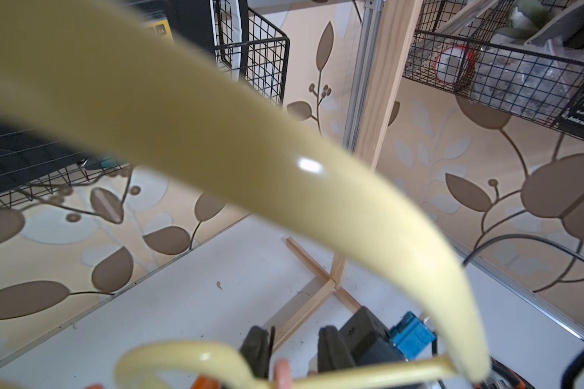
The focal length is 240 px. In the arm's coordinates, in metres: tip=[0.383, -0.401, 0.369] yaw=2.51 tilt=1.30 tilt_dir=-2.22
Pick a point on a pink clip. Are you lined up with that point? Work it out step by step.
Pink clip: at (282, 376)
Spot straight below the gripper: (294, 338)
Offset right in the picture ~ -0.005 m
Offset up in the picture ~ -0.017 m
Picture right, in the arm's axes = (cos(yaw), sin(yaw)) = (cos(2.51), sin(2.51)) = (-0.807, 0.590)
Picture up, in the arm's axes = (-sin(yaw), cos(yaw)) = (-0.590, -0.807)
Move = offset right * picture right + offset up * picture up = -0.005 * (-0.807, 0.590) + (-0.017) * (-0.590, -0.807) = (0.014, 0.011) m
New position = tip + move = (0.383, -0.401) + (0.014, 0.011) = (0.397, -0.390) m
Length of the move = sqrt(0.014**2 + 0.011**2) = 0.018 m
Lined up (within 0.02 m)? 0.018 < 0.02, so yes
